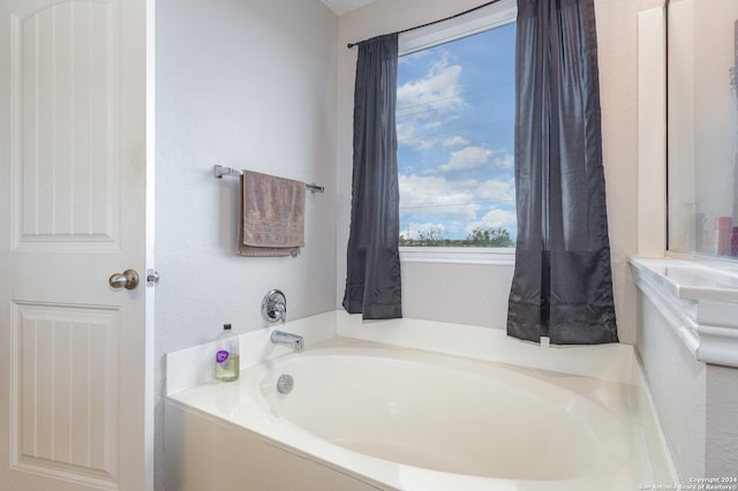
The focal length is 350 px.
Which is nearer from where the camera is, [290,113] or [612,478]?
[612,478]

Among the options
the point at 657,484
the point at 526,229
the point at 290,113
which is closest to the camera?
the point at 657,484

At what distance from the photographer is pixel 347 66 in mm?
2172

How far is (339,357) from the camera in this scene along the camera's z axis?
1823 mm

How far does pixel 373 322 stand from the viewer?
2018mm

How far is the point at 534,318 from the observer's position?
1.51m

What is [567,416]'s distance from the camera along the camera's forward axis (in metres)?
1.23

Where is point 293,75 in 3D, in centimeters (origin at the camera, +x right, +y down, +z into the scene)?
(-41, -92, 189)

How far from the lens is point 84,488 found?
3.82 feet

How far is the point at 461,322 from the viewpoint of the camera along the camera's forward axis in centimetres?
180

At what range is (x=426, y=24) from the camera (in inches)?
74.1

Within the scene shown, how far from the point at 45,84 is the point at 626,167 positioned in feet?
7.33

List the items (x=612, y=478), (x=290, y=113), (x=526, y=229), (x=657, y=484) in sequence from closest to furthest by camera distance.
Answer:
1. (x=657, y=484)
2. (x=612, y=478)
3. (x=526, y=229)
4. (x=290, y=113)

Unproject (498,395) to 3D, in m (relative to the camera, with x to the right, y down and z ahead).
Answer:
(0.54, 0.63, 1.46)

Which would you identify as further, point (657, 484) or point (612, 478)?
point (612, 478)

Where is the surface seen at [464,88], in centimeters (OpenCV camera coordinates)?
(51, -84, 186)

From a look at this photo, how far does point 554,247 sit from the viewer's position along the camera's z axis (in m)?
1.46

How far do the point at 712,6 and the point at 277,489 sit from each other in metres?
1.90

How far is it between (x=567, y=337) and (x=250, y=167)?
5.21 ft

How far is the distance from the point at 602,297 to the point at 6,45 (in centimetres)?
251

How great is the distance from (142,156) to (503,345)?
1.67 metres

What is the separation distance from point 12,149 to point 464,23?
6.72 feet

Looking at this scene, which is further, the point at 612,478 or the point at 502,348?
the point at 502,348
